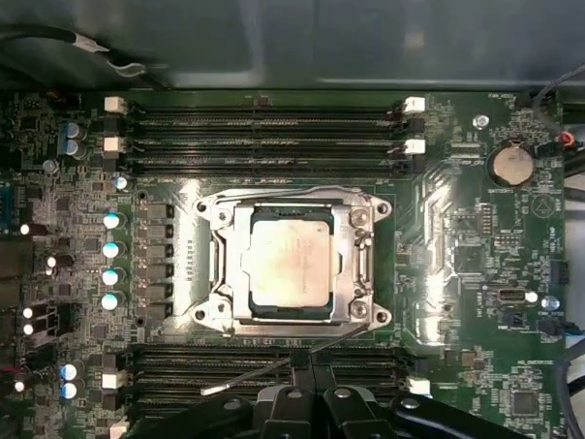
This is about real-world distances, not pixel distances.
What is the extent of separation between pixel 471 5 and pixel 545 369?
0.589 feet

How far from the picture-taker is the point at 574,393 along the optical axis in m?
0.20

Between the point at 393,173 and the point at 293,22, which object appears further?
the point at 393,173

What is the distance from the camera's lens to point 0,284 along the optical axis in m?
0.18

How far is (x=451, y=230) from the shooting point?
0.20 meters

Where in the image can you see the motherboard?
[463,265]

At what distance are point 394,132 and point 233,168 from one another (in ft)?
0.28

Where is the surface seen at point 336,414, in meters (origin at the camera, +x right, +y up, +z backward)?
(0.012, -0.052, -0.103)

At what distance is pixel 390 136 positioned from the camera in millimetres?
199

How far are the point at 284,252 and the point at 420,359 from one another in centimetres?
8.2

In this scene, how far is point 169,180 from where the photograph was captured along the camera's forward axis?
0.661ft

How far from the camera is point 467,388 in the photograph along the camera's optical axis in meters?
0.20

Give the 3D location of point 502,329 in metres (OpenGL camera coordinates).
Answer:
(0.109, -0.057, -0.199)

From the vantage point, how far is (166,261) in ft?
0.65

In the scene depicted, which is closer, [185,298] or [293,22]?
[293,22]

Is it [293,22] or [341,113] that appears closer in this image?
[293,22]

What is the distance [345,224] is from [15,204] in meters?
0.17

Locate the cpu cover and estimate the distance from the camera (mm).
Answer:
(291, 213), 196 mm

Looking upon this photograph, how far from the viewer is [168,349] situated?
196 millimetres
